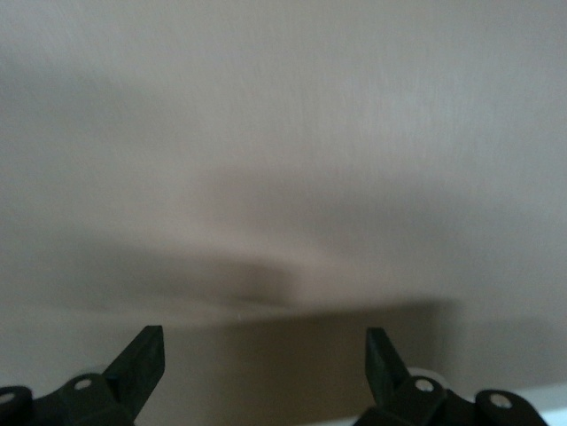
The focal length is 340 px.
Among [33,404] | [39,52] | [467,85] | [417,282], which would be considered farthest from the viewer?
[417,282]

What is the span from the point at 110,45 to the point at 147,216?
79 mm

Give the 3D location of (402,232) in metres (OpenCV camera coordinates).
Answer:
(0.066, 0.009, 0.196)

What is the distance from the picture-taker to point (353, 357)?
217 millimetres

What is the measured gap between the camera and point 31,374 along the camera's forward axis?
0.189 metres

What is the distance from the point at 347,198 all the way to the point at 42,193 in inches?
5.97

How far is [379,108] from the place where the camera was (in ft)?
0.569

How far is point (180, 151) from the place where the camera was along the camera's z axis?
166 millimetres

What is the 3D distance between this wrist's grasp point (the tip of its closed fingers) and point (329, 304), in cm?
5.4

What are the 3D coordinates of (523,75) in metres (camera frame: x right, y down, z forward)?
(0.125, -0.074, 0.179)

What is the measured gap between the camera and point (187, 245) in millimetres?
180

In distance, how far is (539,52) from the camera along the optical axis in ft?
0.579

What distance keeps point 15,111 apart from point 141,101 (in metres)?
0.054

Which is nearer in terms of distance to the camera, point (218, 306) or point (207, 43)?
point (207, 43)

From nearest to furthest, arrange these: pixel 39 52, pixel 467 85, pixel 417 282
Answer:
1. pixel 39 52
2. pixel 467 85
3. pixel 417 282

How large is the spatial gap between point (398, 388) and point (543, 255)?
0.552 feet

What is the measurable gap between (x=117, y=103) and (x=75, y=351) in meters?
0.136

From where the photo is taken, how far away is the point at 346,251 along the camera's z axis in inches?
7.66

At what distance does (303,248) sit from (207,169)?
0.066 m

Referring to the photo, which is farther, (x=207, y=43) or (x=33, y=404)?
(x=207, y=43)

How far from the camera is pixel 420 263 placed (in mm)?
204

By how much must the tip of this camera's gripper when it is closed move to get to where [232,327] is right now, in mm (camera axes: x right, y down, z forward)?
(-21, 2, 34)

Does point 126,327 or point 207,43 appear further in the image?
point 126,327

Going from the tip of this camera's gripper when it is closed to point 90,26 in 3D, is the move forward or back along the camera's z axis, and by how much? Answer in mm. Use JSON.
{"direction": "back", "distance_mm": 18}

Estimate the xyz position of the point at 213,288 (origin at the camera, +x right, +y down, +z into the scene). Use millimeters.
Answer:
(-40, 40, 189)

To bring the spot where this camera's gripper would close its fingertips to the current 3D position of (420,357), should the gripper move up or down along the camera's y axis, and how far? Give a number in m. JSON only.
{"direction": "down", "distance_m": 0.030}

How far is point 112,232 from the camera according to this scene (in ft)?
0.567
